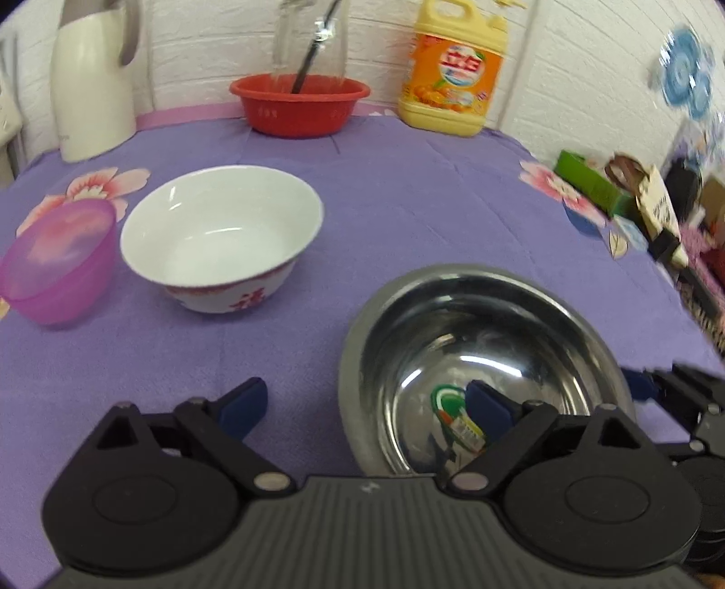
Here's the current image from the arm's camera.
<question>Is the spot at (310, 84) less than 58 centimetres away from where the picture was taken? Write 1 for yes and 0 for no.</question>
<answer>1</answer>
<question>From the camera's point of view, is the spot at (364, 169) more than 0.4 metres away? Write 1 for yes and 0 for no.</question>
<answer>0</answer>
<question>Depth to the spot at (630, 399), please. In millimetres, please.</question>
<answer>127 millimetres</answer>
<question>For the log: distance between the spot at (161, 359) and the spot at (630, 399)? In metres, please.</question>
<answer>0.241 metres</answer>
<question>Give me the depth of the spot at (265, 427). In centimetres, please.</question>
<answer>14.0 centimetres</answer>
